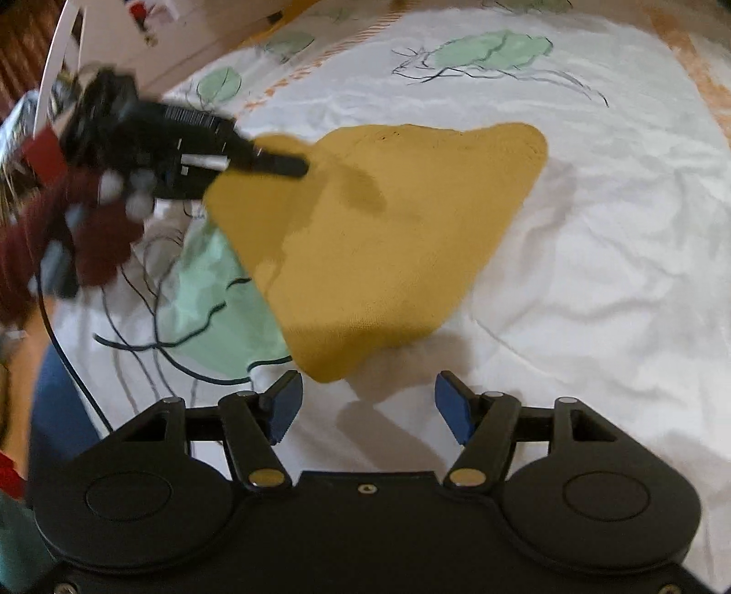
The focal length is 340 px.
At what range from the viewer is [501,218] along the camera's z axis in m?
0.176

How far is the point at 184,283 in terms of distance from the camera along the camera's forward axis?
0.890 ft

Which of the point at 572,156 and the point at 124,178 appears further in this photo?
the point at 572,156

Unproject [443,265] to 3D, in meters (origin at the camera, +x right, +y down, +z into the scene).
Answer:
(0.038, -0.017, 0.170)

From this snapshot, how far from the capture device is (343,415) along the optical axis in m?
0.163

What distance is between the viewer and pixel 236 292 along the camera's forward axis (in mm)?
246

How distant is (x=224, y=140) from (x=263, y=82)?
0.718 m

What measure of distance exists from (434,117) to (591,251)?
0.256 metres

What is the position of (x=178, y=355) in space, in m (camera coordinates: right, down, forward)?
(-0.143, 0.042, 0.226)

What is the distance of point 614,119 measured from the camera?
24.9cm

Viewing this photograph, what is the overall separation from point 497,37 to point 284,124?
46.2 centimetres

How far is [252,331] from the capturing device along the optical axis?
21.9 centimetres

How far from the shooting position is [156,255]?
0.304 meters

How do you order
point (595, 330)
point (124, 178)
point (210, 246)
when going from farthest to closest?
1. point (210, 246)
2. point (124, 178)
3. point (595, 330)

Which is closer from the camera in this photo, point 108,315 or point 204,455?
point 204,455

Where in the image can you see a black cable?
[65, 359]

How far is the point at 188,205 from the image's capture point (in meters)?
0.385

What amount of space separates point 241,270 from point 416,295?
6.26 inches
